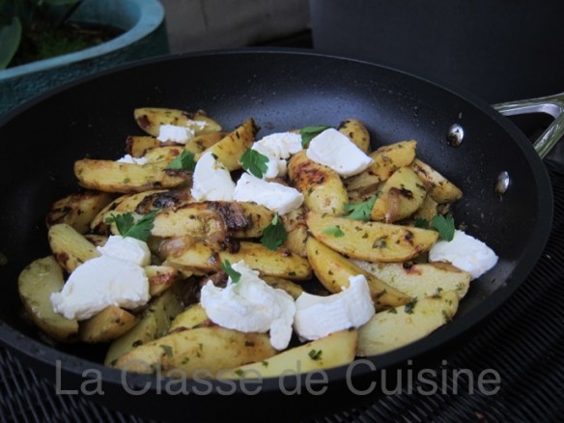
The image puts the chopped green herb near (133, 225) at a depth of 53 cm.
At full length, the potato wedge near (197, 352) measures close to 7 cm.
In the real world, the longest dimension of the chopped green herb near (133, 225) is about 3 cm.
